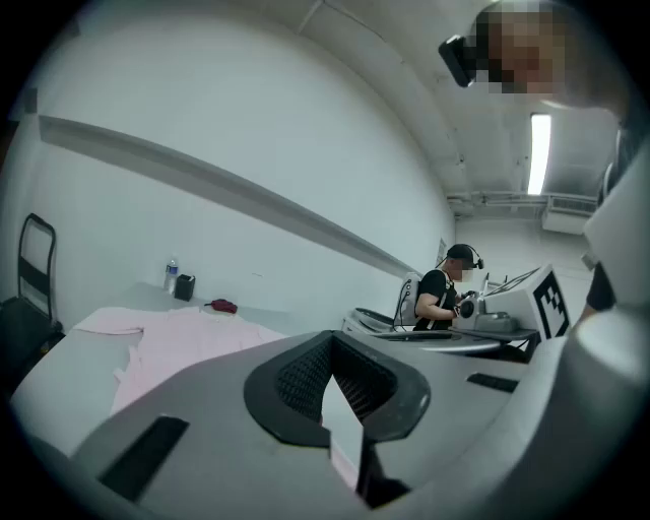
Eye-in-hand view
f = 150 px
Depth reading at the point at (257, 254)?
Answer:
2.9 ft
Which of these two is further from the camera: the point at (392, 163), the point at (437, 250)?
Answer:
the point at (437, 250)
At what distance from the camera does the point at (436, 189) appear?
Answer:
6.4 ft
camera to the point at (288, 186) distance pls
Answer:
2.6 ft
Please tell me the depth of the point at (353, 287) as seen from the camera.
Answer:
4.5 ft
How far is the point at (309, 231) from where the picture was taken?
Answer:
3.5 ft
